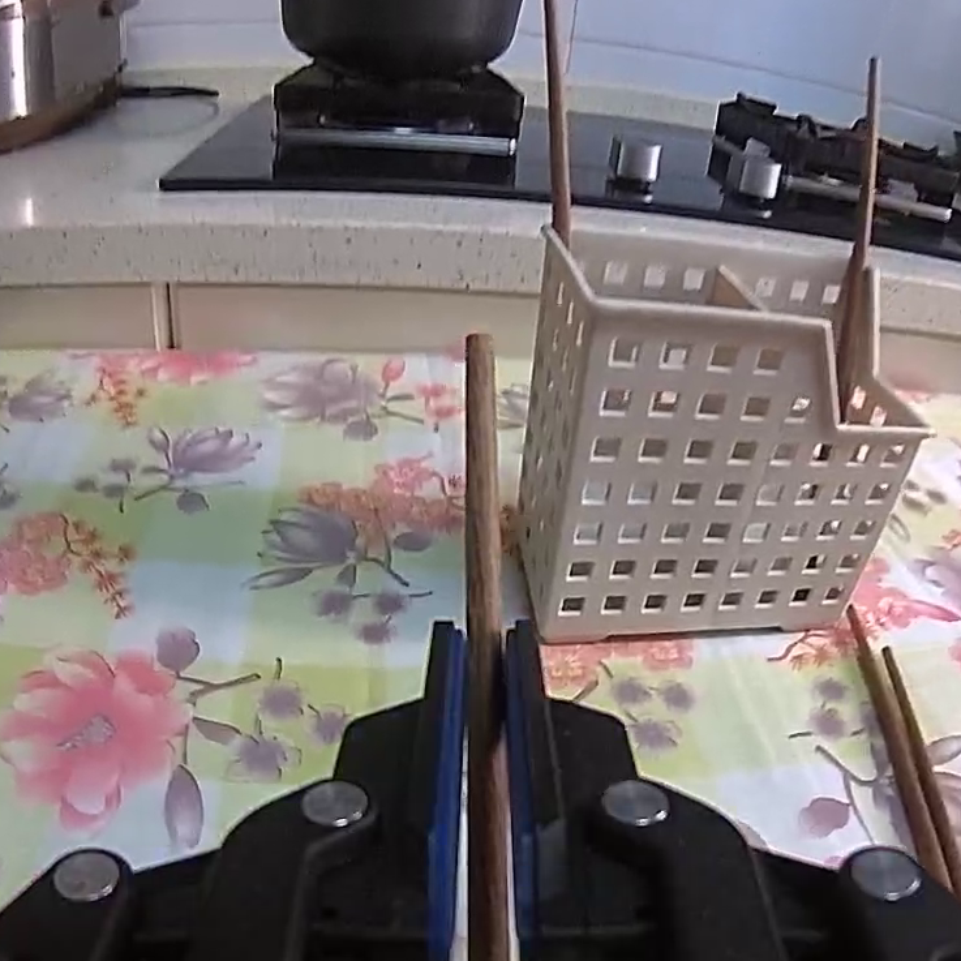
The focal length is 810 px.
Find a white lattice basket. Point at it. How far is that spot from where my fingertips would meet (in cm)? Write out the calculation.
Where the fingertips would meet: pixel (483, 661), depth ≈ 13.1 cm
White lattice basket: pixel (695, 484), depth ≈ 27.8 cm
Ahead = object depth - fingertip depth = 27.8 - 13.1 = 14.7 cm
Right of the fingertips ≈ 7.4 cm
Down from the fingertips ≈ -2.3 cm
Total distance = sqrt(ahead^2 + right^2 + down^2) = sqrt(14.7^2 + 7.4^2 + (-2.3)^2) = 16.6 cm
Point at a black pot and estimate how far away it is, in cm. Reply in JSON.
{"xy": [398, 1], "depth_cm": 58.2}
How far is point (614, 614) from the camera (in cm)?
31.0
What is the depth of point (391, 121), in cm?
64.3
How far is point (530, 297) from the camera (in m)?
0.51
